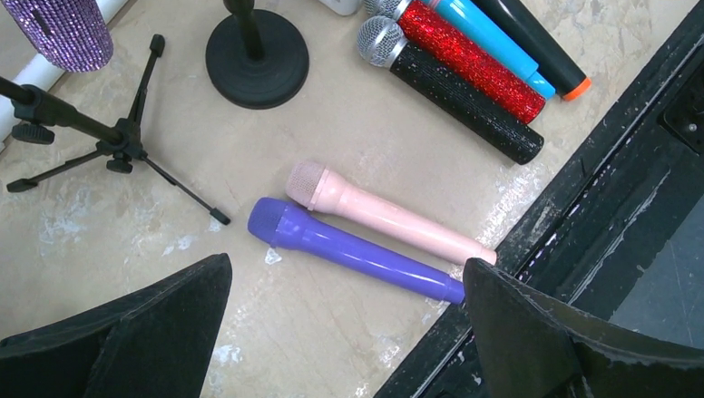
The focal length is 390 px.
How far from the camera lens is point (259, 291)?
415mm

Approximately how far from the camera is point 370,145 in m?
0.44

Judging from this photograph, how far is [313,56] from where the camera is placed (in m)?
0.44

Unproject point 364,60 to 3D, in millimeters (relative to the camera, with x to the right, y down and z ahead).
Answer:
(14, -158, 446)

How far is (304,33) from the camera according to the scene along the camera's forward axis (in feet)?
1.45

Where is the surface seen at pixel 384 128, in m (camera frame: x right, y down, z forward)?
(0.037, -0.080, 0.440)

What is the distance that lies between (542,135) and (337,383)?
364 millimetres

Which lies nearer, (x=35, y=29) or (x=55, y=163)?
(x=35, y=29)

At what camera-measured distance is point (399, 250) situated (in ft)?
1.40

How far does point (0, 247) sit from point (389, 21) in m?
0.46

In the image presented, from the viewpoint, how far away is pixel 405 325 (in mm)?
423

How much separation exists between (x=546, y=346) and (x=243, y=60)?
411mm

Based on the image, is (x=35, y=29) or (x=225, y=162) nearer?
(x=35, y=29)

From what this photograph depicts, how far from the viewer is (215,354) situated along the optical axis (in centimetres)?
40.6

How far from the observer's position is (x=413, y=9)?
414mm

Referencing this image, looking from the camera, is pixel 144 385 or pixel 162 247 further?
pixel 162 247

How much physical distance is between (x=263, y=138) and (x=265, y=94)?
0.151ft

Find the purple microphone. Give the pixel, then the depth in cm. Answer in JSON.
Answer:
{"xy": [357, 251], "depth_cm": 39.3}

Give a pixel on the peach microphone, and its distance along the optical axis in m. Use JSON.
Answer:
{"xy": [385, 219], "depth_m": 0.398}
